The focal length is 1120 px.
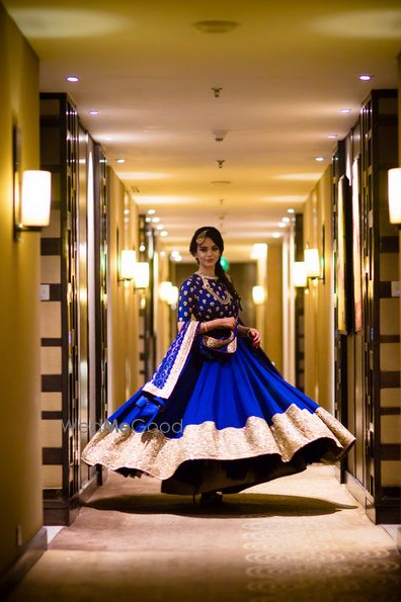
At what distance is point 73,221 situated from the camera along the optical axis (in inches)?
293

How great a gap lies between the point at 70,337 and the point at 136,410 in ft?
2.12

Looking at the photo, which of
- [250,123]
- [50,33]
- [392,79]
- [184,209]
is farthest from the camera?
[184,209]

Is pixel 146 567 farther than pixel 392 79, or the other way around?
pixel 392 79

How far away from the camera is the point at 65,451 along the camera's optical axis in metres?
7.06

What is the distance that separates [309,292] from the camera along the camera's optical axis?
1227cm

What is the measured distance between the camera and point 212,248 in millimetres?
7632

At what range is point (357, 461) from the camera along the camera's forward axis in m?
7.94

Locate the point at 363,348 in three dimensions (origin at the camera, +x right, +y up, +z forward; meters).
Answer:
(1.10, -0.32, 7.58)

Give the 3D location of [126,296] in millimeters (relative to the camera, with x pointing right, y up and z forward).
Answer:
(-750, 41, 11326)

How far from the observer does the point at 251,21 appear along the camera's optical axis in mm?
5546

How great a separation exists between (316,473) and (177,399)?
2.55 m

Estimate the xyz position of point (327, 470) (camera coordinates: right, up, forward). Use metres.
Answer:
(1.08, -1.45, 9.55)

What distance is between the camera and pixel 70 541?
6.31 m

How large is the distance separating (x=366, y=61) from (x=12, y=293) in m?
2.48

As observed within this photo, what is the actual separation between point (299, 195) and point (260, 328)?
34.9ft

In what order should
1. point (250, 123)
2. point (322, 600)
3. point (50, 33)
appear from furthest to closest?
point (250, 123)
point (50, 33)
point (322, 600)

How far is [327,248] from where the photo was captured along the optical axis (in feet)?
33.6

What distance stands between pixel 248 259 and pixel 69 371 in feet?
63.8

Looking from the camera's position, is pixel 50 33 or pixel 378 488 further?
pixel 378 488

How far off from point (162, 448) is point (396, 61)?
273cm

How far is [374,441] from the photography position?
702 centimetres

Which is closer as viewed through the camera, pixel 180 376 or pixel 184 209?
pixel 180 376
